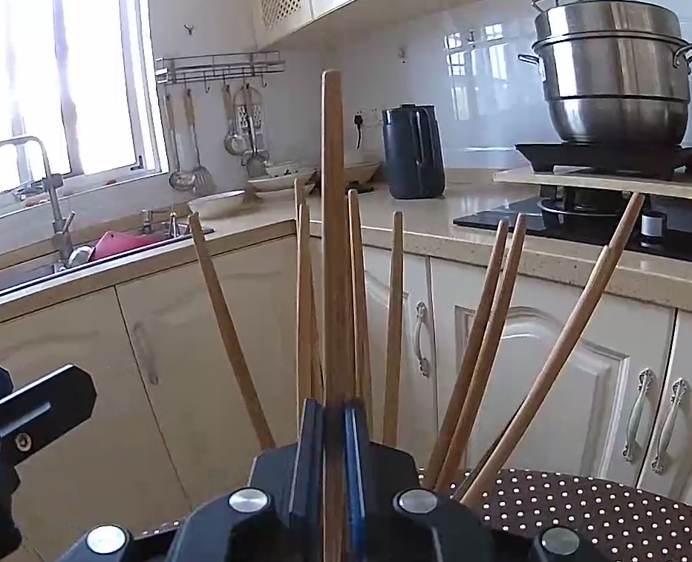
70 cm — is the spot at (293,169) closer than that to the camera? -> no
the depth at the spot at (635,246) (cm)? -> 50.2 cm.
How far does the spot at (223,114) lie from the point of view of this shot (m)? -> It's roughly 1.440 m from the lens.
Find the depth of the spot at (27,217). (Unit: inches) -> 43.8 in from the camera.
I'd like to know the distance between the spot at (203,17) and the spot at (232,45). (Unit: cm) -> Roughly 14.8 cm in a straight line.
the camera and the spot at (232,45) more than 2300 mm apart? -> no
